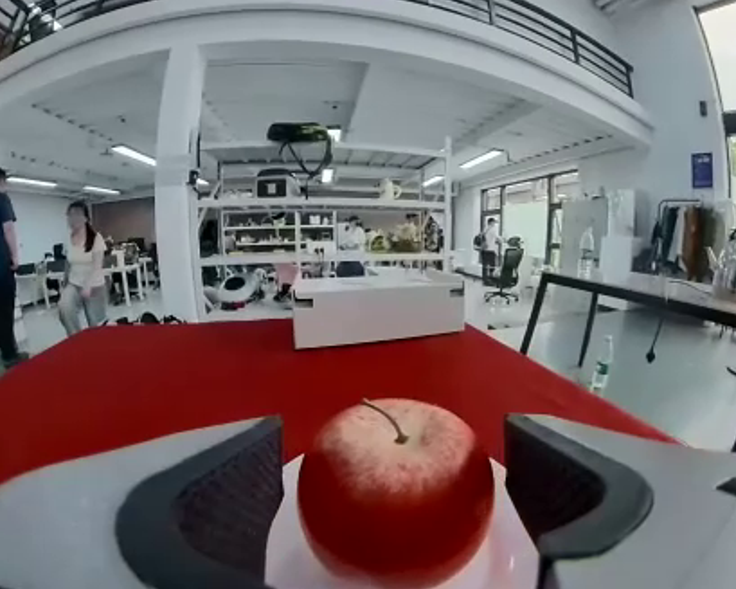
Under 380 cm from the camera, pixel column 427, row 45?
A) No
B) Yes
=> B
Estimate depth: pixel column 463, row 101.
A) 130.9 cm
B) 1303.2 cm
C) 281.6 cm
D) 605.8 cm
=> C
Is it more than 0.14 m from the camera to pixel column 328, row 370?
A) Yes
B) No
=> A
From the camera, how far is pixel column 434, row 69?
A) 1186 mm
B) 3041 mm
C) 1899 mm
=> C
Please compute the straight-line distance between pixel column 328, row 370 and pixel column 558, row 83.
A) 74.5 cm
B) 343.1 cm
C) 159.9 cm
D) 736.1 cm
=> B
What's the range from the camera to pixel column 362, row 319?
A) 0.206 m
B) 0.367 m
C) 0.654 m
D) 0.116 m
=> B
